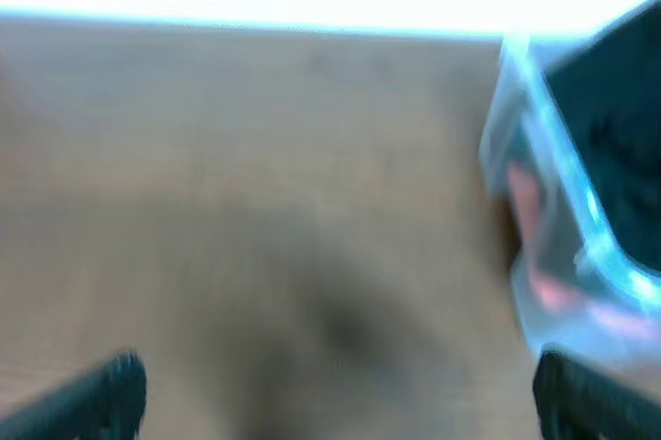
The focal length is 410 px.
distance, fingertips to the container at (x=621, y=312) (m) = 0.201
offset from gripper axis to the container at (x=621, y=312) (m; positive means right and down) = 0.157, 0.066
